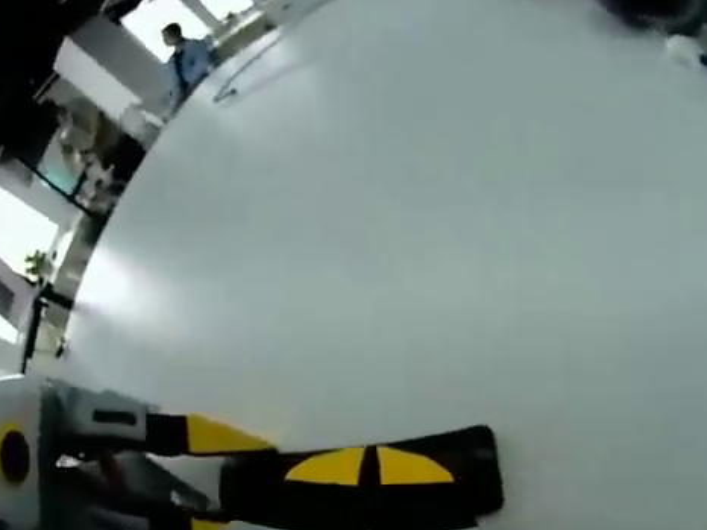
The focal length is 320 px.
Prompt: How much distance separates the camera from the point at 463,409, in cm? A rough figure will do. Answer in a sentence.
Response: The point at 463,409 appears at a camera distance of 12 cm.

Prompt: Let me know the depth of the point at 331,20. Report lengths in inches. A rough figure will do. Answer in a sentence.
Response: From the viewpoint of this photo, the point at 331,20 is 22 in away.

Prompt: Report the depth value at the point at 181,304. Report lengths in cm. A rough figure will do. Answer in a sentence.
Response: The depth of the point at 181,304 is 27 cm.

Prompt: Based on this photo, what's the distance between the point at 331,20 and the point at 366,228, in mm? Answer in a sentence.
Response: The estimated distance from the point at 366,228 to the point at 331,20 is 641 mm.

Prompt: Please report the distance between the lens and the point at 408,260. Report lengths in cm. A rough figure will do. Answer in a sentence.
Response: The estimated depth of the point at 408,260 from the camera is 17 cm.

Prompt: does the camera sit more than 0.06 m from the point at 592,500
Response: yes

